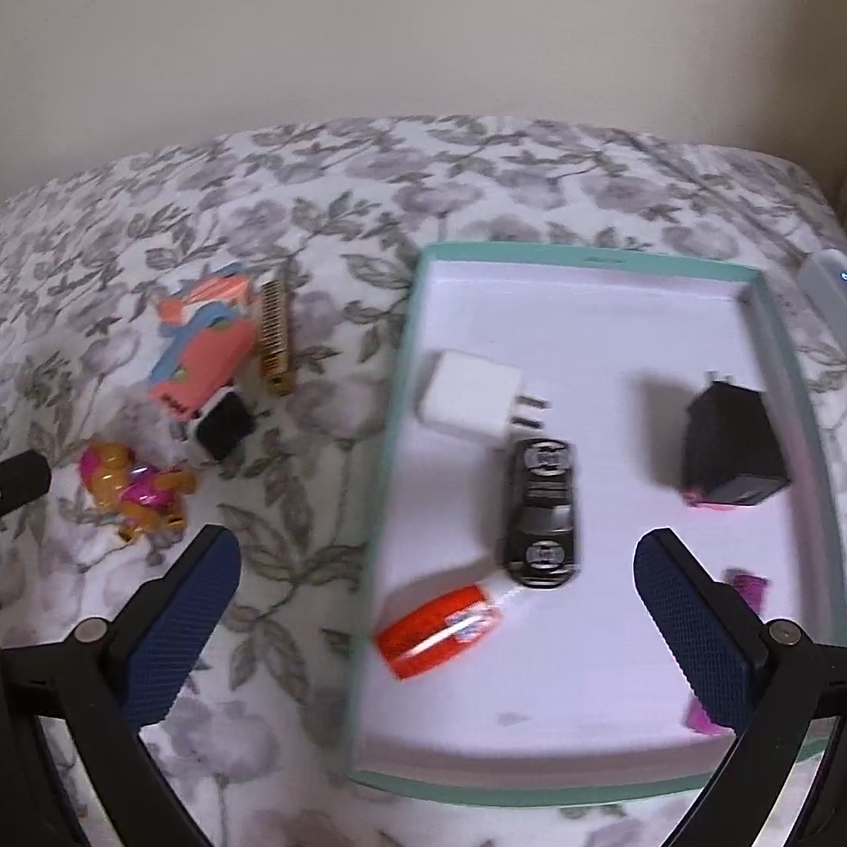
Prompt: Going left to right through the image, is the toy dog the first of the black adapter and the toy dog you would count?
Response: yes

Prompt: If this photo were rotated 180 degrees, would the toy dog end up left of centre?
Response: no

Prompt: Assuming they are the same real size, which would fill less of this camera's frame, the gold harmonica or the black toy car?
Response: the gold harmonica

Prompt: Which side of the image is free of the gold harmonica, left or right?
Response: right

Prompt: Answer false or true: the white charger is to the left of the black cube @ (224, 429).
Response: false

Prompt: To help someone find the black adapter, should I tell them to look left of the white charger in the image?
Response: no

